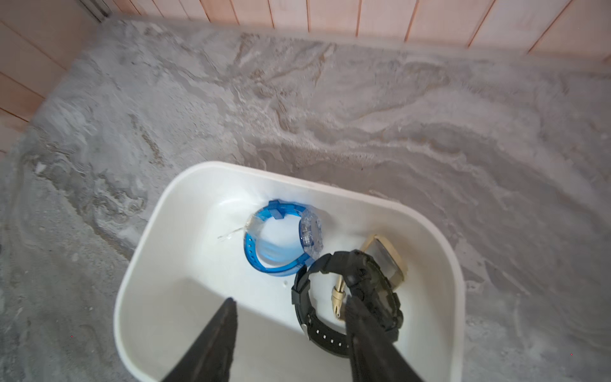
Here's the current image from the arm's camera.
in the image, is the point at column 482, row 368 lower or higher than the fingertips Lower.
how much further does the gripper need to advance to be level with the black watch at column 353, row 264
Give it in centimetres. 5.5 centimetres.
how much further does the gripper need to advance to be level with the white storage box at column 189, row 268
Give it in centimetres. 10.3 centimetres.
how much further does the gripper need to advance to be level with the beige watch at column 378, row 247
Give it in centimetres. 8.3 centimetres.
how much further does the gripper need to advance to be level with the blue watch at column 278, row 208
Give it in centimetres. 12.5 centimetres.
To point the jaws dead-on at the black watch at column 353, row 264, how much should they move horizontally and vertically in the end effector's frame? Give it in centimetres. 4.3 centimetres to the right, 2.9 centimetres down.
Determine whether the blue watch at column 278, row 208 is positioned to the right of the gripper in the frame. No.
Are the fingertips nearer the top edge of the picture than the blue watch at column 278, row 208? No.
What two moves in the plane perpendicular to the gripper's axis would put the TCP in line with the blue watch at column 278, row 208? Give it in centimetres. 1.6 centimetres to the left, 2.8 centimetres down.
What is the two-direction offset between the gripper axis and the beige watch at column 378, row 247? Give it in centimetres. 7.3 centimetres to the right, 3.8 centimetres down.
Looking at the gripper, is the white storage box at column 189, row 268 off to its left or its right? Left.
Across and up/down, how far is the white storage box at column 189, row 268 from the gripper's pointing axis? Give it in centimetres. 11.0 centimetres to the left, 8.3 centimetres down.
